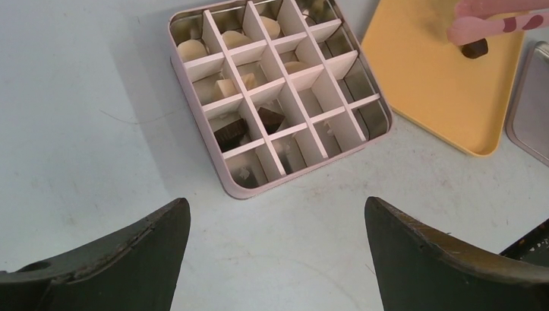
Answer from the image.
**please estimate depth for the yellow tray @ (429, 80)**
It's about 43.0 centimeters away.

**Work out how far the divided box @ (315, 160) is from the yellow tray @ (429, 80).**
Roughly 22.0 centimeters.

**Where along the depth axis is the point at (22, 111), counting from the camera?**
I'd say 30.7 centimeters.

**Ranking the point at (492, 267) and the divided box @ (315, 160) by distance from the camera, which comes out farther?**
The divided box @ (315, 160), I'd say.

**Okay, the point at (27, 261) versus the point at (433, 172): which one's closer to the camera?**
The closer one is the point at (27, 261).

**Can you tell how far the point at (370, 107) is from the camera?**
The camera is 35.8 centimeters from the point at (370, 107).

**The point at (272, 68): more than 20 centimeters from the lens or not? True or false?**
true

